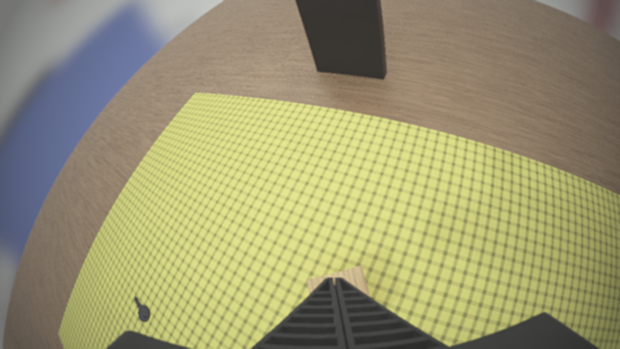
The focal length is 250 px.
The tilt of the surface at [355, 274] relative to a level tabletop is 0 deg.
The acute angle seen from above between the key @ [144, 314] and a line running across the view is 18 deg.
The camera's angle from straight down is 35 deg.
